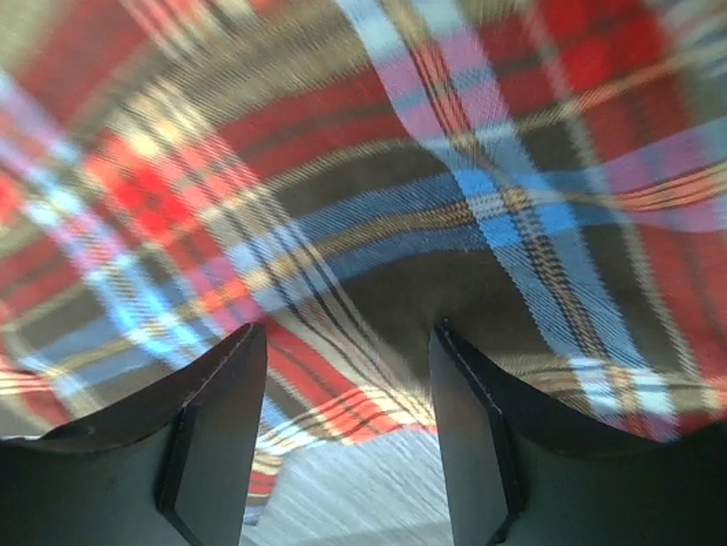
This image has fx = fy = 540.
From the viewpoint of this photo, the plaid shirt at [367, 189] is 0.13 metres away.
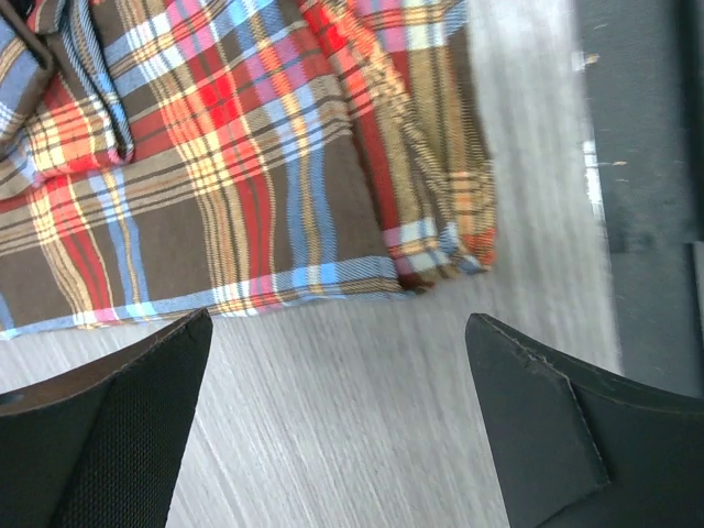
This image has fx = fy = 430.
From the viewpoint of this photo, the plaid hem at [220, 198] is 0.19 metres away.
